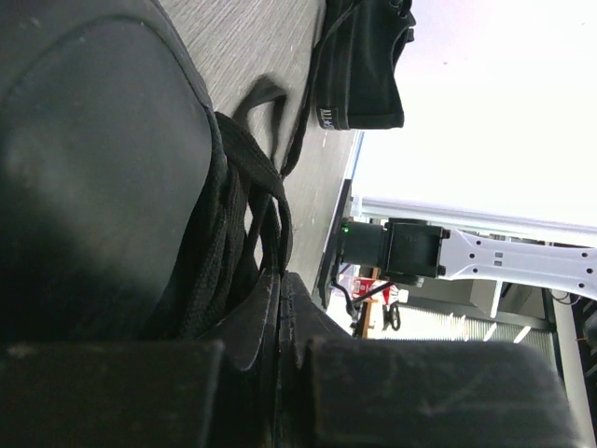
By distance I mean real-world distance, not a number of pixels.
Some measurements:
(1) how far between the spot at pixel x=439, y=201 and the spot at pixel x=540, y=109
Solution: 27.4 centimeters
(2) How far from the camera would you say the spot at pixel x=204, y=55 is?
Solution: 15.9 centimeters
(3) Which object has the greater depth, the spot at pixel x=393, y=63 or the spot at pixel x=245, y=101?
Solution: the spot at pixel x=393, y=63
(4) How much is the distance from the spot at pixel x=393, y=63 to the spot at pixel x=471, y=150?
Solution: 48.3 centimeters
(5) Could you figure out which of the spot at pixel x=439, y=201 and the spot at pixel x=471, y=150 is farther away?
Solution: the spot at pixel x=439, y=201
